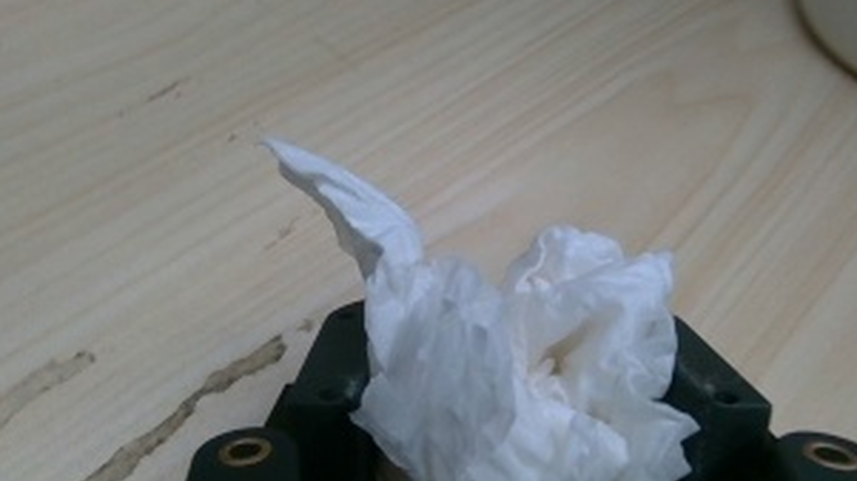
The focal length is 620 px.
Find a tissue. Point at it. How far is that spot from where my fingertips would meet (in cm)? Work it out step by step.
Where the fingertips would meet: at (497, 348), depth ≈ 11.4 cm
Tissue: at (513, 414), depth ≈ 6.6 cm
Forward = object depth − fingertip depth = 6.6 − 11.4 = -4.8 cm
Right of the fingertips ≈ -0.2 cm
Down from the fingertips ≈ 0.4 cm
Straight-line distance = √(forward² + right² + down²) = √((-4.8)² + (-0.2)² + 0.4²) = 4.8 cm
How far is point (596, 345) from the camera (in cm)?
7.7
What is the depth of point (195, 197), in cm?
14.7
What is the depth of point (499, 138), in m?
0.164
